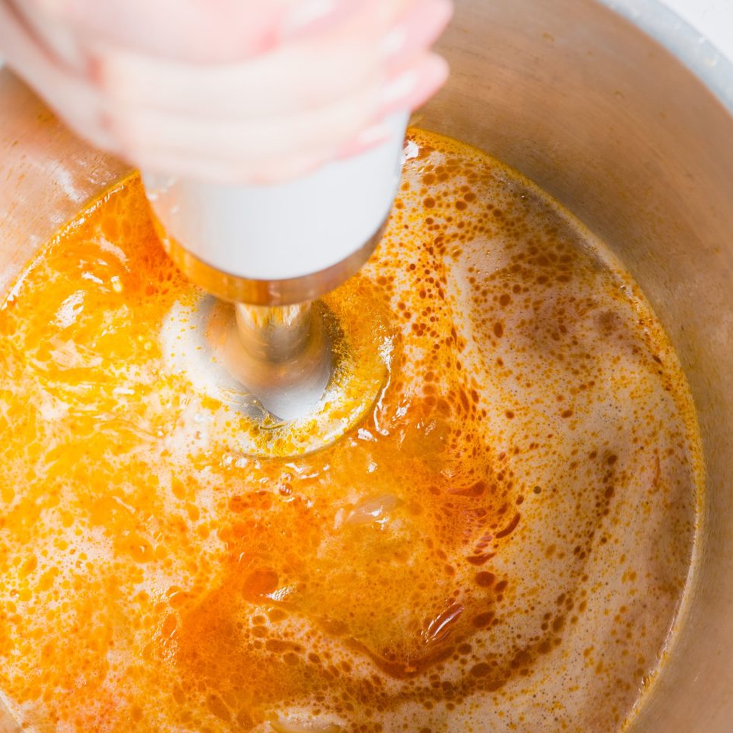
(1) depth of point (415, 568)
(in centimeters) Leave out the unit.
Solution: 48.0
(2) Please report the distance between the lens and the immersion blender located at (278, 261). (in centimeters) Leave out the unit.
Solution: 32.6
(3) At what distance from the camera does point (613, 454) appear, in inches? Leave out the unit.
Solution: 18.9
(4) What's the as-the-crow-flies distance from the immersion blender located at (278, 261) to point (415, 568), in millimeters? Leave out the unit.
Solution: 176
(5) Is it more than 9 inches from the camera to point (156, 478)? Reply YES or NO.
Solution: YES
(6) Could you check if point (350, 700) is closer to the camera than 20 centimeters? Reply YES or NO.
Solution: NO
